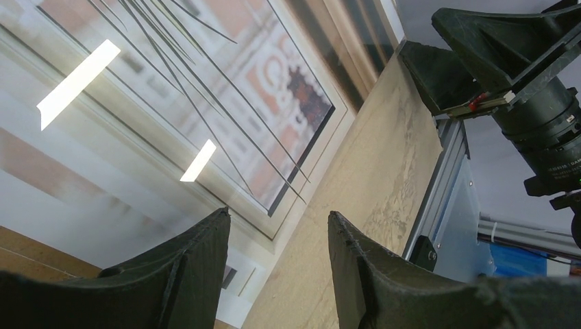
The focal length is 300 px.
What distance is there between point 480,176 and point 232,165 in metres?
0.54

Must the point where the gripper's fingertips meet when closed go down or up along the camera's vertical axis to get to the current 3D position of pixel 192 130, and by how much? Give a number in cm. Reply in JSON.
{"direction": "up", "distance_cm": 4.3}

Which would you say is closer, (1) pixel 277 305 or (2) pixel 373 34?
(1) pixel 277 305

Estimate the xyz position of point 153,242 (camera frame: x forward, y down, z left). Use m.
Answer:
(0.143, 0.037, 0.070)

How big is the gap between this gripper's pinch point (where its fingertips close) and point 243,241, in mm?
48

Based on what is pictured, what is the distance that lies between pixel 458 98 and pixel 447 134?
187mm

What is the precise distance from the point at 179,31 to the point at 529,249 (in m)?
0.72

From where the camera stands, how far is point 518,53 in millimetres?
218

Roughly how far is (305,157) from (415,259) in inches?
10.32

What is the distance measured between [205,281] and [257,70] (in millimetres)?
122

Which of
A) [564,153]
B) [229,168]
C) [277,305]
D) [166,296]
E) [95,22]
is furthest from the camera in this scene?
[564,153]

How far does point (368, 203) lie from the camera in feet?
0.97

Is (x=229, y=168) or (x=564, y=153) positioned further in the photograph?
(x=564, y=153)

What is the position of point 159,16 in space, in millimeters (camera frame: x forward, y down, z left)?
(134, -69, 62)

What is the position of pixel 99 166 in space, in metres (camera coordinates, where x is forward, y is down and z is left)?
(0.124, 0.000, 0.083)

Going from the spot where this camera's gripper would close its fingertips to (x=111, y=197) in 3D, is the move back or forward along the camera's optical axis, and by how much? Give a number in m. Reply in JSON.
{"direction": "back", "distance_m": 0.020}

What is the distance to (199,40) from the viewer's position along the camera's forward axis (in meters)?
0.15

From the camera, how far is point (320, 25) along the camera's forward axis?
0.21m

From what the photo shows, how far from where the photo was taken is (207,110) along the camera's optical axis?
0.513ft

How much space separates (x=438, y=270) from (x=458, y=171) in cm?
16.6

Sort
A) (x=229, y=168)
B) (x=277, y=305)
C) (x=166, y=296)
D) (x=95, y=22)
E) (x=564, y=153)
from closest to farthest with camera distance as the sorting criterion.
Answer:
(x=166, y=296), (x=95, y=22), (x=229, y=168), (x=277, y=305), (x=564, y=153)

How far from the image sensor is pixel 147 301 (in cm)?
6.3

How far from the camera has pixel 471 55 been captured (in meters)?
0.22

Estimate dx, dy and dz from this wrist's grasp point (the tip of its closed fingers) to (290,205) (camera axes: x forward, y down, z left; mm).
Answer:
(61, 3, -5)

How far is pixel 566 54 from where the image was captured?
0.699ft

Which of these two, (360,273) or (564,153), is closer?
(360,273)

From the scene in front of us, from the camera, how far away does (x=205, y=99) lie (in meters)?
0.15
